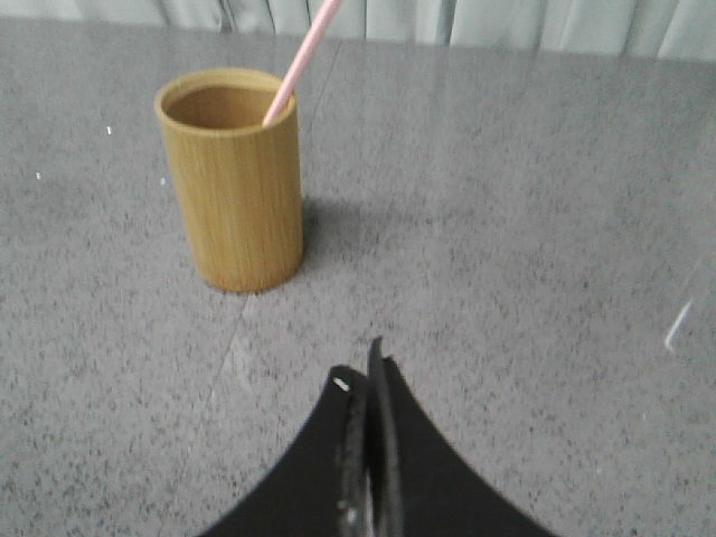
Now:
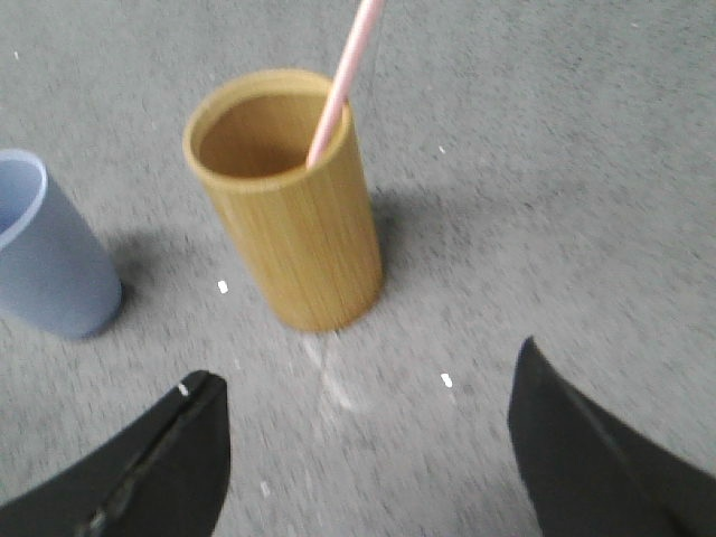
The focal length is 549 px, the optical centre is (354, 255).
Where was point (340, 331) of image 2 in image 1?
[259, 293]
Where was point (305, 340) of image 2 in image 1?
[227, 297]
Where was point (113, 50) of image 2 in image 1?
[84, 71]
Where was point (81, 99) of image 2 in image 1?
[46, 102]
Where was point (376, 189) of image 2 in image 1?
[305, 197]
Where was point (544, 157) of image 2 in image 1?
[444, 189]
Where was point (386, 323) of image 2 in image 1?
[300, 291]
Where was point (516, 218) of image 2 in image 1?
[417, 228]
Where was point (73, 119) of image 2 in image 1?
[36, 115]
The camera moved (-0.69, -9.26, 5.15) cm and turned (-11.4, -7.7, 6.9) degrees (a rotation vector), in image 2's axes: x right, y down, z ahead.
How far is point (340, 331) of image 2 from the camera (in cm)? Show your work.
In image 1: (259, 293)
Lens distortion: small
With the camera's turn undone = (259, 293) rotated by (11.4, 7.7, -6.9) degrees = (332, 190)
Parallax in y = 190 - 331 = -141 px
Pixels from centre = 190 - 255 = -65 px
Depth = (focal length · move down - pixels from centre · move ahead) / parallax = (549 · (-9.26) - (-65) · 5.15) / (-141) = (-5083.74 - (-334.75)) / (-141) = -4748.99 / (-141) = 33.7 cm
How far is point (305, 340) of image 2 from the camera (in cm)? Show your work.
In image 1: (227, 297)
Lens distortion: small
With the camera's turn undone = (227, 297) rotated by (11.4, 7.7, -6.9) degrees = (302, 198)
Parallax in y = 198 - 340 = -142 px
Pixels from centre = 198 - 255 = -57 px
Depth = (focal length · move down - pixels from centre · move ahead) / parallax = (549 · (-9.26) - (-57) · 5.15) / (-142) = (-5083.74 - (-293.55)) / (-142) = -4790.19 / (-142) = 33.7 cm
